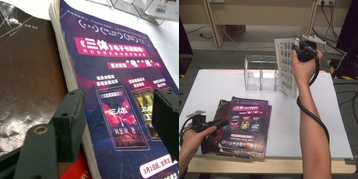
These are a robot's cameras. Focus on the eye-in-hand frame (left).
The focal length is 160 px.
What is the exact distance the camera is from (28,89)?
0.15 metres

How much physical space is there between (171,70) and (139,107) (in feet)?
0.57

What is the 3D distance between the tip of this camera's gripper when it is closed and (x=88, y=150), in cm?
4.6

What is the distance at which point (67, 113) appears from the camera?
0.247ft

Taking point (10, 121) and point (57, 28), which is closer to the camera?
point (10, 121)

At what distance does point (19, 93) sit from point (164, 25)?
423 millimetres

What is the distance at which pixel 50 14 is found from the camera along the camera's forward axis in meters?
0.20

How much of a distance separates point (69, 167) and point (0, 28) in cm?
14.5

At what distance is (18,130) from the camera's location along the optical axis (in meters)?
0.13

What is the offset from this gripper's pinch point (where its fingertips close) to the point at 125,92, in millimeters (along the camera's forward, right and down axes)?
(64, 19, -5)

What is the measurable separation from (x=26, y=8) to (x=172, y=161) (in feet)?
0.79

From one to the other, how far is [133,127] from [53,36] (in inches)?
5.46

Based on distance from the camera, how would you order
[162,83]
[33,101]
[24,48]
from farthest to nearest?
[162,83], [24,48], [33,101]

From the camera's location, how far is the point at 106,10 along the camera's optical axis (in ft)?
1.00

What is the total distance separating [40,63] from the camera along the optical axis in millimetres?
167

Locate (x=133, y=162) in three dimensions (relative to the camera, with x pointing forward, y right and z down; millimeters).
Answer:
(131, 37, 61)

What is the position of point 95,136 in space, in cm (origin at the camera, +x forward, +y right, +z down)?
(12.7, 0.5, 3.7)

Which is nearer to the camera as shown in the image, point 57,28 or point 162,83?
point 57,28

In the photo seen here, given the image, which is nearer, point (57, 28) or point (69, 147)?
point (69, 147)

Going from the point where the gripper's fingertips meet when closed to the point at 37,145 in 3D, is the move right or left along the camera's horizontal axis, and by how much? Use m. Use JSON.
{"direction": "left", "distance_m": 0.039}

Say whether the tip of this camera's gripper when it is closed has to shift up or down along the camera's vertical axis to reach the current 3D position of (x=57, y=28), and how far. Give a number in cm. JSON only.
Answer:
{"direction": "up", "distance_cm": 7.4}

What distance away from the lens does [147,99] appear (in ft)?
0.61

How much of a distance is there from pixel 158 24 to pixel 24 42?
0.35 metres

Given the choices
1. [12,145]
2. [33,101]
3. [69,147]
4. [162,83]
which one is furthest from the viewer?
[162,83]

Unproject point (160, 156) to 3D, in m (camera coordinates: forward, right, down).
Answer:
(0.147, 0.068, 0.064)

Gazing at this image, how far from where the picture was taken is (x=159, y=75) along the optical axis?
0.760 ft

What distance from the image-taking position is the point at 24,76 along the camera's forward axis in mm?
151
